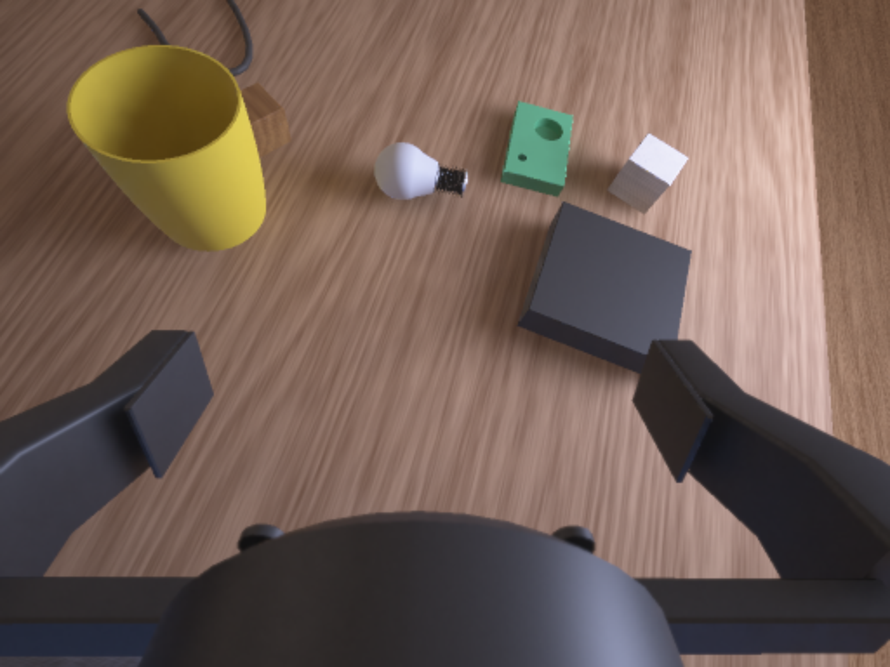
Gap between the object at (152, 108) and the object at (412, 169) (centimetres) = 8.9 centimetres
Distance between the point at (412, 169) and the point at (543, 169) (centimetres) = 12.9 centimetres
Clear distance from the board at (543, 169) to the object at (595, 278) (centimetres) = 3.1 centimetres
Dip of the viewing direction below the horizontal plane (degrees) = 66 degrees
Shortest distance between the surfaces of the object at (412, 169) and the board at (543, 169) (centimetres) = 4.0 centimetres
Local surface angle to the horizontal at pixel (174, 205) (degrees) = 87 degrees
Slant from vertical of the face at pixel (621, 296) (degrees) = 90 degrees
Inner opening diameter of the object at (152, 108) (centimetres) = 9.4 centimetres
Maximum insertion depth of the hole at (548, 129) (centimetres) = 1.0 centimetres
